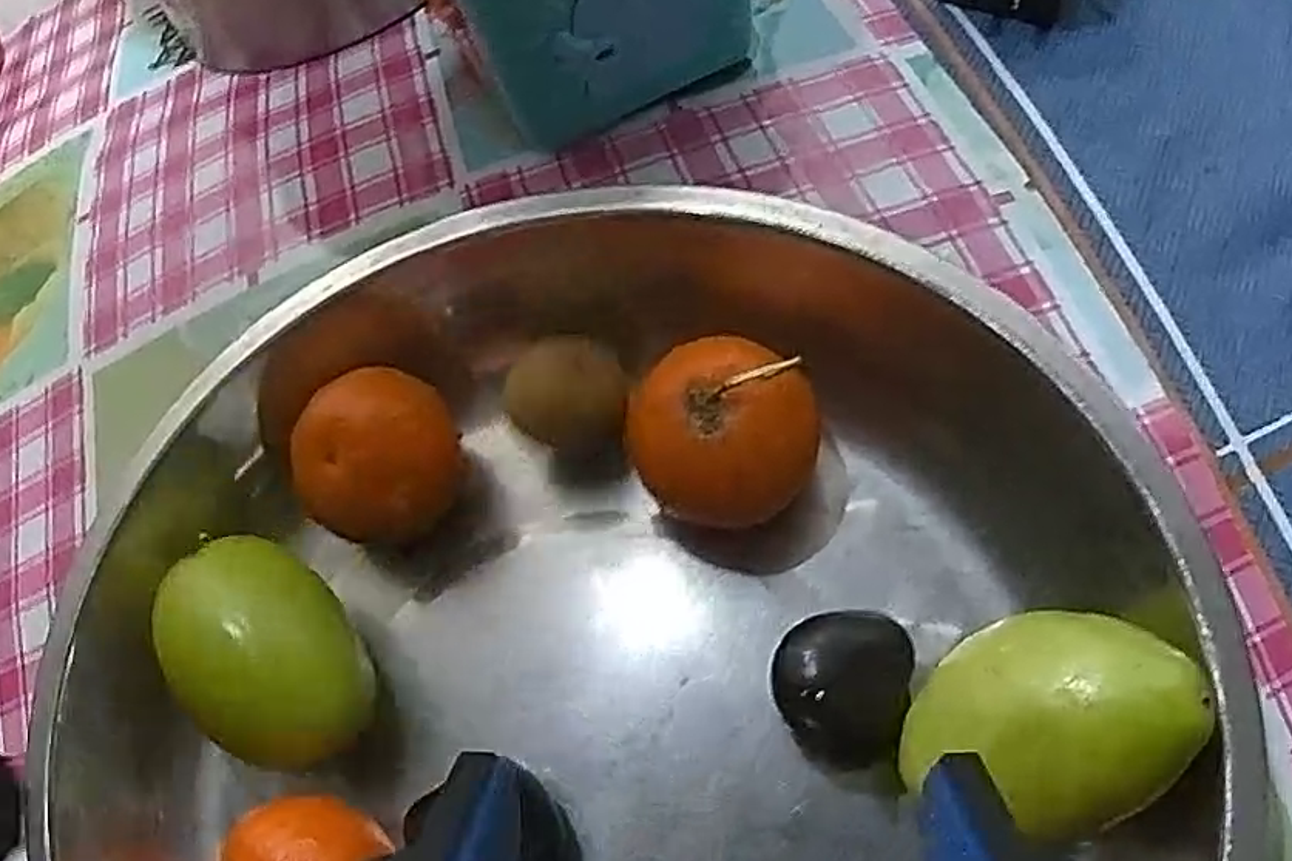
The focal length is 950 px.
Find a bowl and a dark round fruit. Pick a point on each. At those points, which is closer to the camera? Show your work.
Bowl: pixel (565, 631), depth ≈ 19.0 cm
Dark round fruit: pixel (840, 673), depth ≈ 16.1 cm
Depths: 16.1 < 19.0
Answer: dark round fruit
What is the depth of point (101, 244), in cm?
24.5
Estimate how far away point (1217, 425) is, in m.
0.19
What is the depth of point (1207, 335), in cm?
19.8
